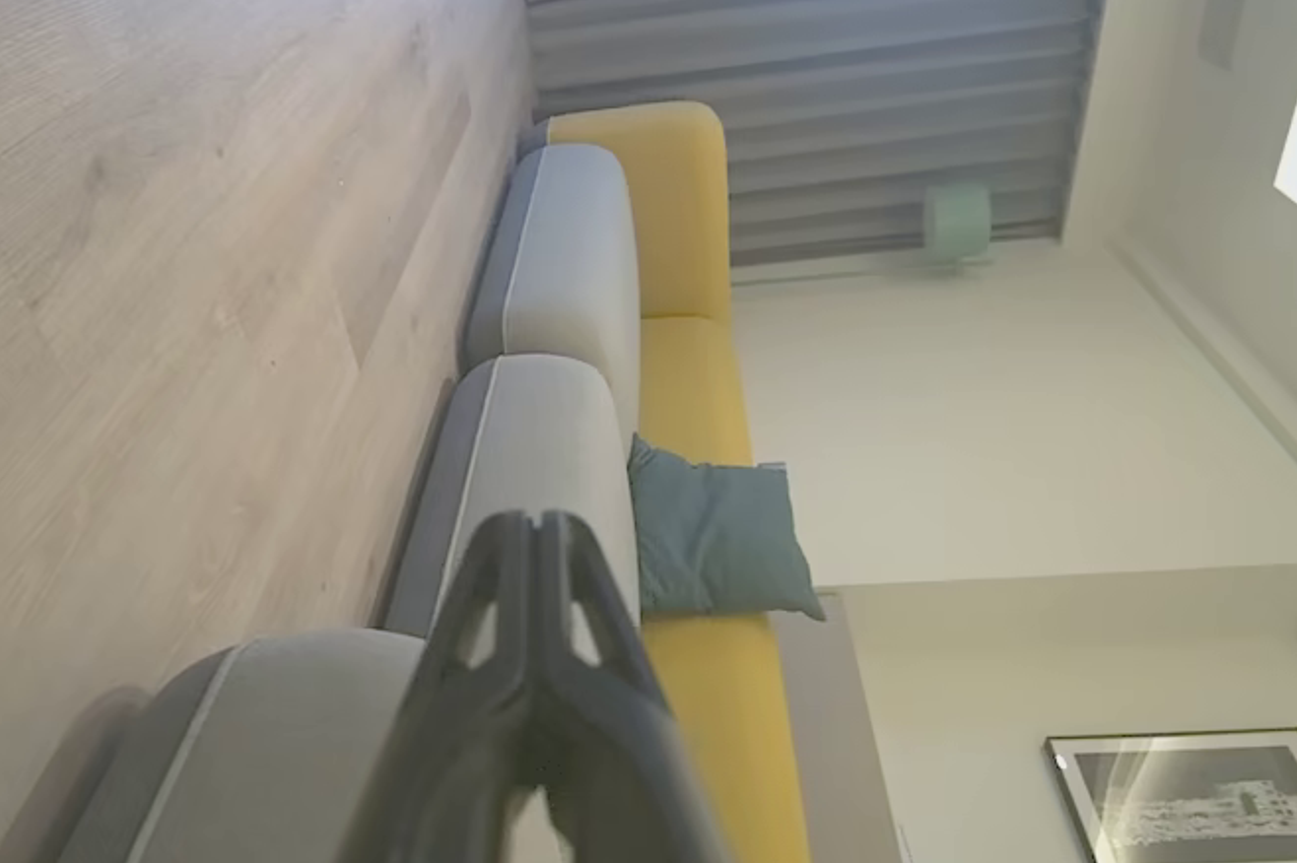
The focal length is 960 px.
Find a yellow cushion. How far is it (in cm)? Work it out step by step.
Position in the image: (667, 134)
Endpoints: (635, 106), (646, 317)
Size in pixels = √((646 - 635)² + (317 - 106)²) = 211 px
True size ≈ 67.8 cm
Depth = focal length × true size / size in pixels = 960 × 67.8 / 211 = 308.5 cm
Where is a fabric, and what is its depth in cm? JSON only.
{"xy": [718, 554], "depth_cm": 213.9}
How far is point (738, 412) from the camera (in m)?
2.764
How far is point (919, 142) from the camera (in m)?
3.789
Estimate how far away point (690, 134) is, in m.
3.012
